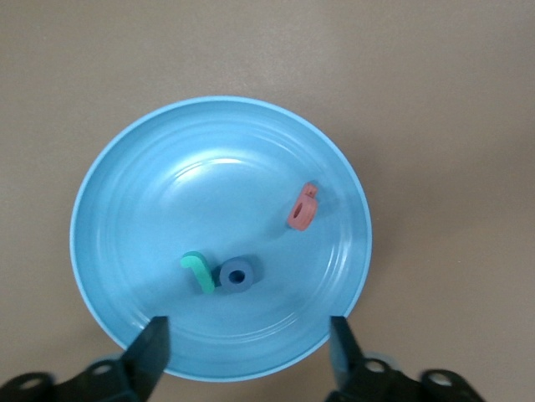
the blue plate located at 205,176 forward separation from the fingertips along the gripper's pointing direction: 66mm
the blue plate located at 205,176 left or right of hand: Left
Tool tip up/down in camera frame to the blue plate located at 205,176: Up
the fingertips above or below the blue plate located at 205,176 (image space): Below
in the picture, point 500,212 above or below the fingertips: Above
